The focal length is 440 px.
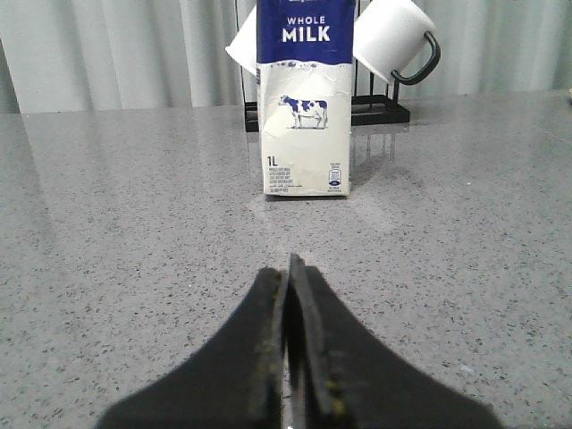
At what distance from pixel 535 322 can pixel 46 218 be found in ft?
1.169

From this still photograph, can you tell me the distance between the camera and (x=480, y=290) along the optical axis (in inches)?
9.84

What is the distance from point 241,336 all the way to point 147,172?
40.4 centimetres

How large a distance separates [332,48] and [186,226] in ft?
0.570

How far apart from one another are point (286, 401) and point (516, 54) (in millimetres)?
758

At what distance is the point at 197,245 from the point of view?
313mm

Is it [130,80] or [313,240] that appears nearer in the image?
[313,240]

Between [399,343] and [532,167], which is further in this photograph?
[532,167]

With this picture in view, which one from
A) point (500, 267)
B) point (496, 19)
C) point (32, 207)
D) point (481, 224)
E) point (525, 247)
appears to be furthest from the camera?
point (496, 19)

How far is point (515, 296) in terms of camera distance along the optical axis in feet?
0.802

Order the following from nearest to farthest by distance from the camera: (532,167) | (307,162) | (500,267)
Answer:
(500,267) < (307,162) < (532,167)

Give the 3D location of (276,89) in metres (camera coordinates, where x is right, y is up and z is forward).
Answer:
(-0.008, 0.081, 0.339)

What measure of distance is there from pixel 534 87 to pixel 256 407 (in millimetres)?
863

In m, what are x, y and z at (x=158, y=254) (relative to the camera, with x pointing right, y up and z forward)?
(-0.088, -0.041, 0.303)

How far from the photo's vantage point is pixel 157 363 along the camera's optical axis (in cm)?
21.0

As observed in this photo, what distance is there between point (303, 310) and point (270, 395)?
3.0cm

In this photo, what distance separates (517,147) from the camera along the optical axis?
47.9 cm

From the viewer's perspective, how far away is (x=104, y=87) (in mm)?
739

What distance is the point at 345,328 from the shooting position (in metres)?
0.084

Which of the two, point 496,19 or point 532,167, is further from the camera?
point 496,19

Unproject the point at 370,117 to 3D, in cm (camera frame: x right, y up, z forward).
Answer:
(11.4, 10.5, 59.5)

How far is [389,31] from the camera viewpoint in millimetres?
523

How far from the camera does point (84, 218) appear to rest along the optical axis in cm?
36.2
